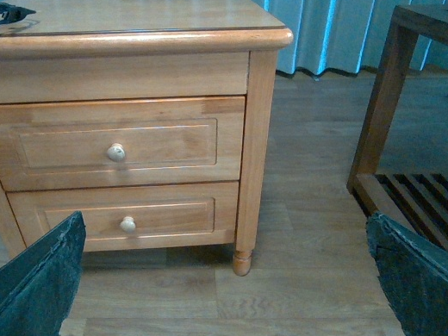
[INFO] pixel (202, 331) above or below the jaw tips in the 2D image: below
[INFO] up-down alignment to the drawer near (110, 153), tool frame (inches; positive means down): 7
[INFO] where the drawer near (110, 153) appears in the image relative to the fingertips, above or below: above
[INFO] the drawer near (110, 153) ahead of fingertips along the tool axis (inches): 13
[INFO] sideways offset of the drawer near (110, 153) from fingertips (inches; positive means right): -5
